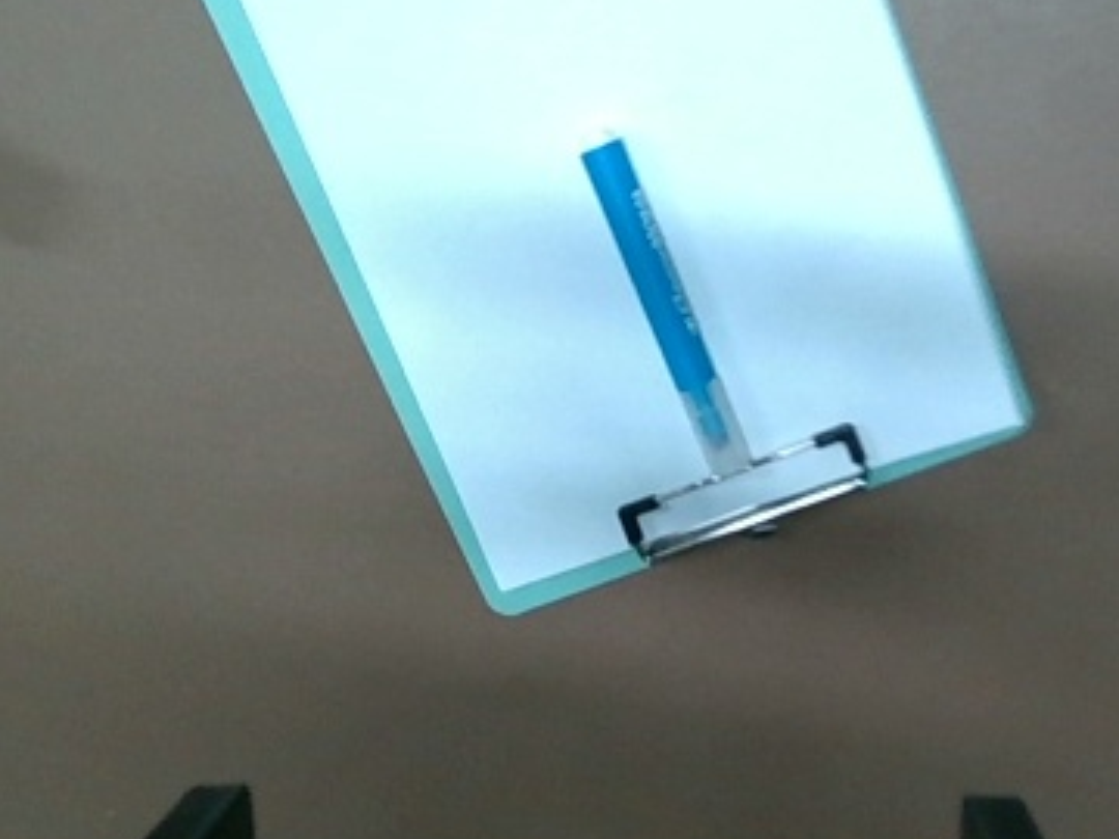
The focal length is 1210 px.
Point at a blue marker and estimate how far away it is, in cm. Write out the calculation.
Position in the image: (610, 172)
Opposite edges: (601, 147), (734, 473)
Size in pixels = √((734 − 601)² + (473 − 147)²) = 352 px
Physical size ≈ 12.9 cm
Depth = focal length × physical size / size in pixels = 1210 × 12.9 / 352 = 44.3 cm
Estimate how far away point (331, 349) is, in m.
0.46
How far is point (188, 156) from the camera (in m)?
0.44
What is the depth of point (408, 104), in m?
0.43
